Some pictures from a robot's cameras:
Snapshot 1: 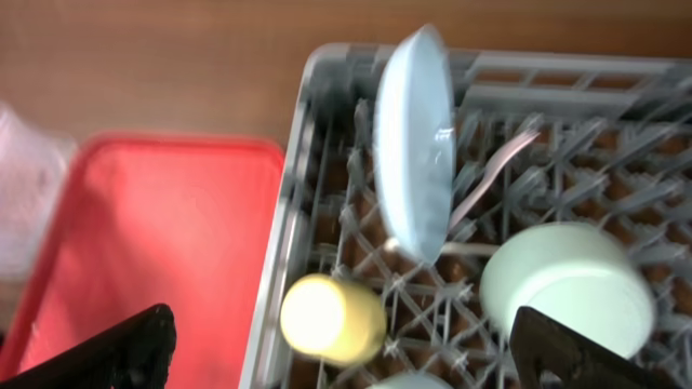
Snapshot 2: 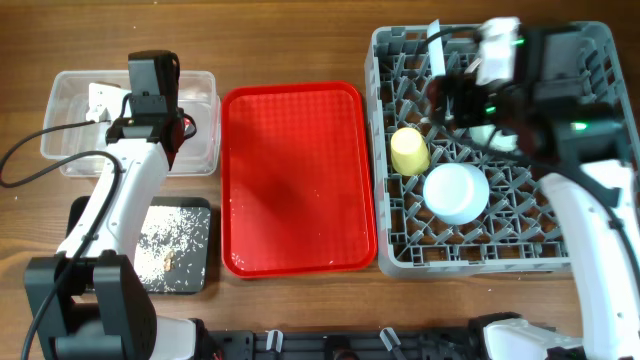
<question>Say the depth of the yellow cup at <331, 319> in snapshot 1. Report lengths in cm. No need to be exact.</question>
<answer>26 cm</answer>
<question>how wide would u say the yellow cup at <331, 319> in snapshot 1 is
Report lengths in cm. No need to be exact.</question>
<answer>6 cm</answer>
